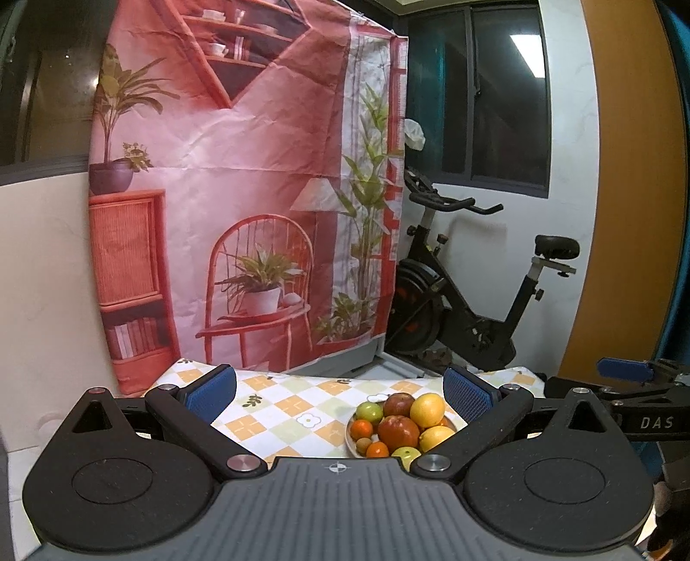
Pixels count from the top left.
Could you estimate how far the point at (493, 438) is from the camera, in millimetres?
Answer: 67 millimetres.
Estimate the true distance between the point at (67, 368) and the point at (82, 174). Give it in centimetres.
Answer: Roughly 68.7 centimetres in a straight line.
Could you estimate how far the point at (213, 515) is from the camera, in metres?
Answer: Looks like 0.044 metres.
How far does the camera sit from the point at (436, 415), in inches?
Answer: About 18.5 inches from the camera.
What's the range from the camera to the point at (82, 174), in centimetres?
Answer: Its depth is about 75.9 centimetres.
